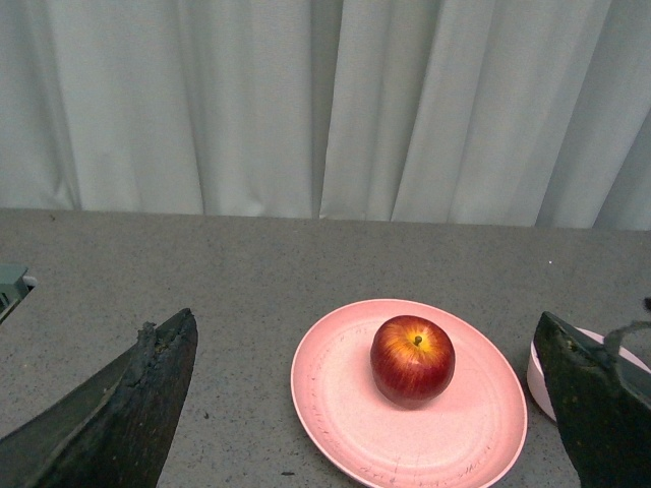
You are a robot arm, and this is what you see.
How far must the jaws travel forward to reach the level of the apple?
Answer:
190 millimeters
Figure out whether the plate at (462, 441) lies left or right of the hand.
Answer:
right
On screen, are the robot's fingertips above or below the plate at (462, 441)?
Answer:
above
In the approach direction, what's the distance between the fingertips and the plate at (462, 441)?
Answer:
151 millimeters
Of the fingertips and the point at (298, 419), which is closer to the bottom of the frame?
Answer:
the point at (298, 419)
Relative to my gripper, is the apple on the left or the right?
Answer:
right
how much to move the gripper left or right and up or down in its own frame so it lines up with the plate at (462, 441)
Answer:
115 millimeters to the right, 267 millimeters down
